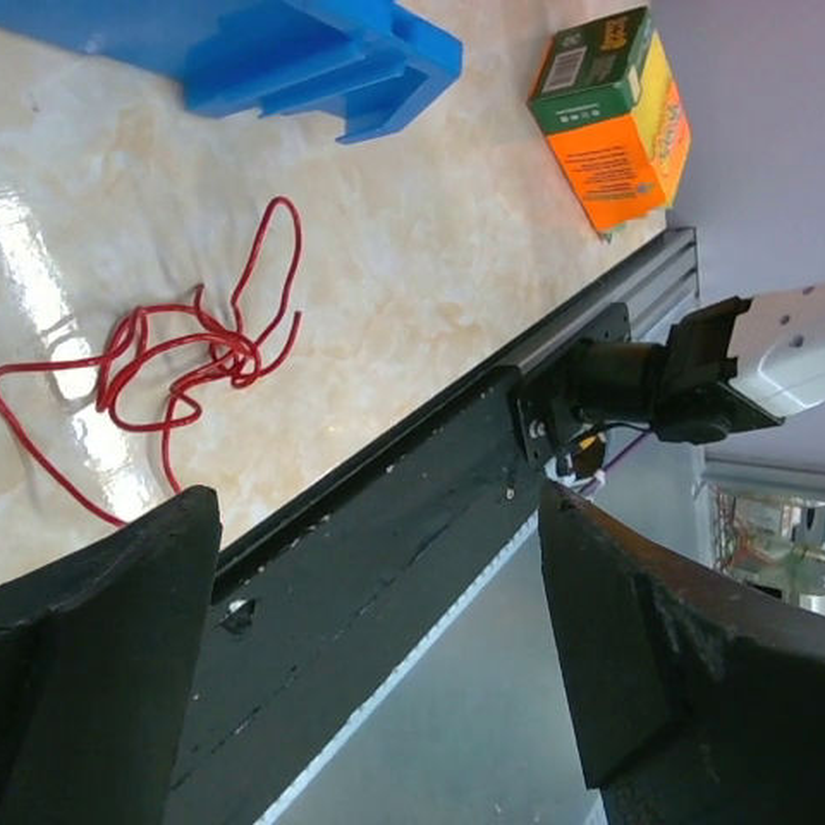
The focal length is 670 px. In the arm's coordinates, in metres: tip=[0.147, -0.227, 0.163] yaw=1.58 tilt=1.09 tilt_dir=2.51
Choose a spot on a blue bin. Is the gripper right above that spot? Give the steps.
Blue bin: pixel (365, 61)
Where the gripper would land: (75, 444)
Offset right in the image ~ 0.054 m
Offset up in the image ~ 0.127 m
Image right, in the arm's axes = (cos(yaw), sin(yaw)) = (cos(1.58), sin(1.58)) = (-0.009, 1.000)
Image up, in the arm's axes = (-sin(yaw), cos(yaw)) = (-1.000, -0.009)
Move = offset right * image right + offset up * image up = 0.054 * (-0.009, 1.000) + 0.127 * (-1.000, -0.009) = (-0.127, 0.053) m
New position = tip + move = (0.147, -0.227) + (-0.127, 0.053) = (0.020, -0.174) m
Length of the move = sqrt((-0.127)**2 + 0.053**2) = 0.138 m
Lined up (within 0.02 m)? 0.138 >= 0.02, so no
